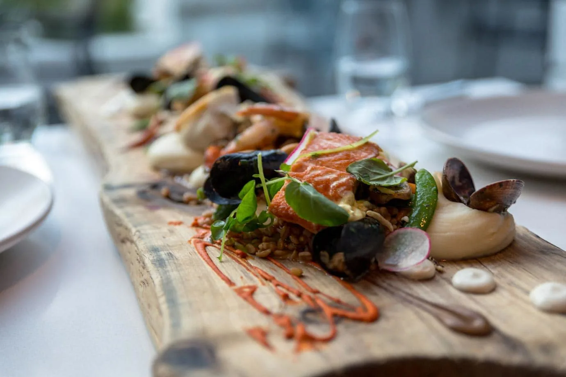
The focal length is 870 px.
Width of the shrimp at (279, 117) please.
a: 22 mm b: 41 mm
a
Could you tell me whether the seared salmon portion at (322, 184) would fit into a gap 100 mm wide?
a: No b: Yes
b
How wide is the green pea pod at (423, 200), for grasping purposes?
15 mm
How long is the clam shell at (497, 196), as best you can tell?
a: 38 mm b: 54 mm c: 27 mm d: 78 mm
a
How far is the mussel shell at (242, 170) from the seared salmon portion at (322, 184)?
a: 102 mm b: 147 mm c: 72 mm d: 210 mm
c
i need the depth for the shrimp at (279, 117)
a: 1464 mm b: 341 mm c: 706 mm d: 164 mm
c
